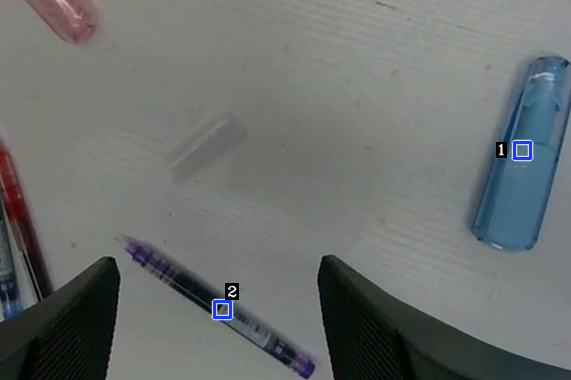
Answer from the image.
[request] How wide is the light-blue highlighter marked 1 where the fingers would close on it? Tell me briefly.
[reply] 2.5 centimeters, roughly.
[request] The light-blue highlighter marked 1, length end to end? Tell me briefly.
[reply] Probably 8.5 centimeters.
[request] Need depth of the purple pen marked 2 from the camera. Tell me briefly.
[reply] 26.6 centimeters from the camera.
